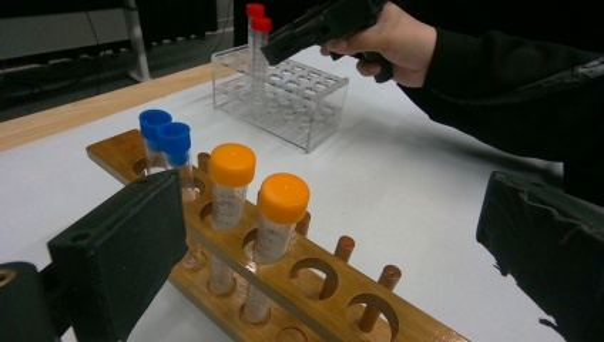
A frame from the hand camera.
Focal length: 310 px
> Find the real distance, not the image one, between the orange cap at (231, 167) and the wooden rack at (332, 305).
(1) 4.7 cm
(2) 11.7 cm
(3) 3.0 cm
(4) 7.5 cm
4
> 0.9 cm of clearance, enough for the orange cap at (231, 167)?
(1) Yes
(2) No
2
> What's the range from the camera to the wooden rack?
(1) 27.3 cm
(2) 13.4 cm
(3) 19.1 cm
2
